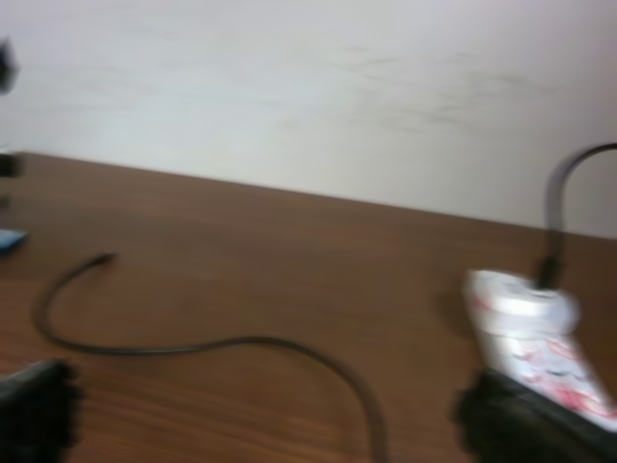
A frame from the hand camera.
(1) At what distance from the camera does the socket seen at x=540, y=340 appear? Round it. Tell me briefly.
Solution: Its depth is about 36 cm.
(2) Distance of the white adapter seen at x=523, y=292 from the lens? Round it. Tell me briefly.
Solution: I'd estimate 36 cm.
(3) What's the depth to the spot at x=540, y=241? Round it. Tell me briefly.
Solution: Roughly 59 cm from the viewpoint.
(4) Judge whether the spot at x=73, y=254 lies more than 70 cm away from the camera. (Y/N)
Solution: N
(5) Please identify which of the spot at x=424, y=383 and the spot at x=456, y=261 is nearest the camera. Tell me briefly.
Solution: The spot at x=424, y=383 sits closer.
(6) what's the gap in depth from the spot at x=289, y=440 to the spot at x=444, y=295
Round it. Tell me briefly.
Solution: It's 17 cm farther away.
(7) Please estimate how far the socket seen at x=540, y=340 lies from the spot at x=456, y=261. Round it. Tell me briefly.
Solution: Around 16 cm.
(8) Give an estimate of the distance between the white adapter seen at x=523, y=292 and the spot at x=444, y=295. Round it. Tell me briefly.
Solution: It's about 10 cm.
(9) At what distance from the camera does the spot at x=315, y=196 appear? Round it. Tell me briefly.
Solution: Looks like 63 cm.
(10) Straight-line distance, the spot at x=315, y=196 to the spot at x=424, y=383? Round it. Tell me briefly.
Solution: approx 35 cm
